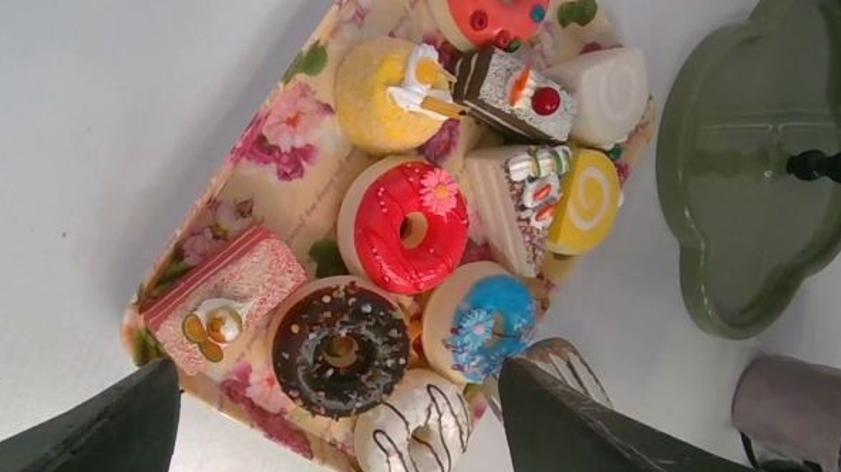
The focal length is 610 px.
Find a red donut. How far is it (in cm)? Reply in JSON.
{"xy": [403, 213], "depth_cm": 28.9}
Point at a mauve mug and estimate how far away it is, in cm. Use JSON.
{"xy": [814, 410], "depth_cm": 48.6}
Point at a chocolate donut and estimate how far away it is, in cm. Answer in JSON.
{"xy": [340, 337], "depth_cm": 28.7}
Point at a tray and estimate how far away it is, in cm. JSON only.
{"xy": [767, 97], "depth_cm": 45.4}
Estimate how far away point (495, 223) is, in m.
0.333
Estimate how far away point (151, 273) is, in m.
0.254
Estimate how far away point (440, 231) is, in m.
0.299
